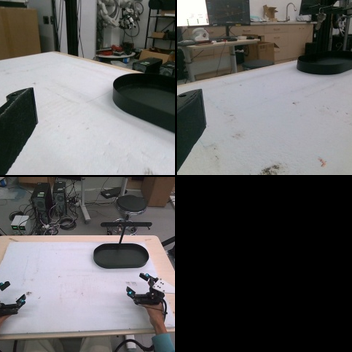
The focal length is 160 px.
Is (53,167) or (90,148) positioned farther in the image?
(90,148)

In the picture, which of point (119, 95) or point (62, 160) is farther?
point (119, 95)

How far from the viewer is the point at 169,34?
99.67 inches

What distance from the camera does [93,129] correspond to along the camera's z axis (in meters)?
0.239

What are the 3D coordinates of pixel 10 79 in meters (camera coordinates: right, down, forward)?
(-0.206, -0.021, 0.432)

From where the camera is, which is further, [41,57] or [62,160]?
[41,57]

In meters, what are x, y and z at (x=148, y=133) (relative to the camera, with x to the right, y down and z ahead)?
(0.090, 0.067, 0.228)

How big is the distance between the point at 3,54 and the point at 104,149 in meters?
2.090

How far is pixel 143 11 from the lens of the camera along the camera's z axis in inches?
118.73

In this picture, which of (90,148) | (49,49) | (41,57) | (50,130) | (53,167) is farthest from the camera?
(49,49)

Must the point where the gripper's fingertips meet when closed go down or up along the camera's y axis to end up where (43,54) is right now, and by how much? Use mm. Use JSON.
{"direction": "up", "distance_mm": 156}

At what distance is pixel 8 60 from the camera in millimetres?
620

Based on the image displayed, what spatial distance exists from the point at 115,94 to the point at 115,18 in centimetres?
285.7

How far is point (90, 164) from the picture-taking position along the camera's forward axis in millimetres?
182

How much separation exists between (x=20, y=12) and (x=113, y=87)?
204.2cm

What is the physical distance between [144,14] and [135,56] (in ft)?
2.724

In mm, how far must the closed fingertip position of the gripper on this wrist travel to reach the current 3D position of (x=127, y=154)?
117

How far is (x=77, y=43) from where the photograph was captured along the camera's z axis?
163.0 cm

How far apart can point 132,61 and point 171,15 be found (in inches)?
38.62

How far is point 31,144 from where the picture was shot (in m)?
0.214

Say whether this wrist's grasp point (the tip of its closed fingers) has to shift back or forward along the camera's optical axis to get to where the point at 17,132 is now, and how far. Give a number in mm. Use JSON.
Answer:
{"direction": "back", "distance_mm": 37}

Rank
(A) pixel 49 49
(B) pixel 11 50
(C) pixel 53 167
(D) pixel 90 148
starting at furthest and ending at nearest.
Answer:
(A) pixel 49 49
(B) pixel 11 50
(D) pixel 90 148
(C) pixel 53 167

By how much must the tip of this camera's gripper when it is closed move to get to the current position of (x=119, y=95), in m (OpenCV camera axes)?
(0.044, 0.005, 0.169)

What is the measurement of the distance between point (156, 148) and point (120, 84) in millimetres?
186

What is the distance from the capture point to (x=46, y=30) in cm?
241.1

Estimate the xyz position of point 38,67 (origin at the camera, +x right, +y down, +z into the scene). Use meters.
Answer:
(-0.163, -0.067, 0.533)

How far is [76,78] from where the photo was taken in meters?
0.436
